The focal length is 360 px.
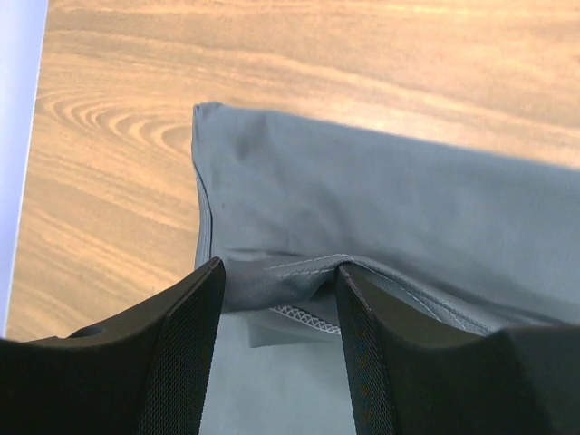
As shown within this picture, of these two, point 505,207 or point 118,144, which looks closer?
point 505,207

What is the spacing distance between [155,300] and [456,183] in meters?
0.14

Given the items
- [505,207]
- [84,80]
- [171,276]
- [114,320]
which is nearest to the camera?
[114,320]

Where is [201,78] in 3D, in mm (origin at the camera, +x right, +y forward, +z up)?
(-57, 224, 91)

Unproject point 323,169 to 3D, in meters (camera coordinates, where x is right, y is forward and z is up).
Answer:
(0.016, 0.191, 0.028)

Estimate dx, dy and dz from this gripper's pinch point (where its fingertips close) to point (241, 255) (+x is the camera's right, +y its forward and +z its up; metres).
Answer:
(-0.022, 0.052, 0.000)

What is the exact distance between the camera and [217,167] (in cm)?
20.3

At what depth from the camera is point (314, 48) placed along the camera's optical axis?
7.59 inches

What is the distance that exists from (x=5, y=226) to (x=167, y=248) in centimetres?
19.4

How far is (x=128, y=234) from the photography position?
258mm

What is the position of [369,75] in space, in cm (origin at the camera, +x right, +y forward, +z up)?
(4.0, 18.2, 7.5)

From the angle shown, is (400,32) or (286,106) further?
(286,106)

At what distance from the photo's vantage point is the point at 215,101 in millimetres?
220

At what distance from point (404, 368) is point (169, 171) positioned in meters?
0.22

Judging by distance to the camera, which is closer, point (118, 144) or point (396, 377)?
point (396, 377)

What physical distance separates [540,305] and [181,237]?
20.4 cm

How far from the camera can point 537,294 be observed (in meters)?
0.16

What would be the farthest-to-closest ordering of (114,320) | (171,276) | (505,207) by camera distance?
1. (171,276)
2. (505,207)
3. (114,320)

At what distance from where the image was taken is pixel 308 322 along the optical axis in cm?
17.5

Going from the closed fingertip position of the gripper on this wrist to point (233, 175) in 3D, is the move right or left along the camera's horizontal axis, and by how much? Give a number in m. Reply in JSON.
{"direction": "left", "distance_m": 0.027}

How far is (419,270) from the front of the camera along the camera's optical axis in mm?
172

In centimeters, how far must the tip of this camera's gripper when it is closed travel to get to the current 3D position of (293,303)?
3.0

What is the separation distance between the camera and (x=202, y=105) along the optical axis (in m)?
0.22

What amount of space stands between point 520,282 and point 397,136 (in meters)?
0.09

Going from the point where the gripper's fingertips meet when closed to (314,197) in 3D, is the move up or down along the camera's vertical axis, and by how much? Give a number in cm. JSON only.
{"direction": "up", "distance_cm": 3.2}

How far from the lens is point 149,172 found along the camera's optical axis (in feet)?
0.81

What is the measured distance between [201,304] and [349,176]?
0.11 m
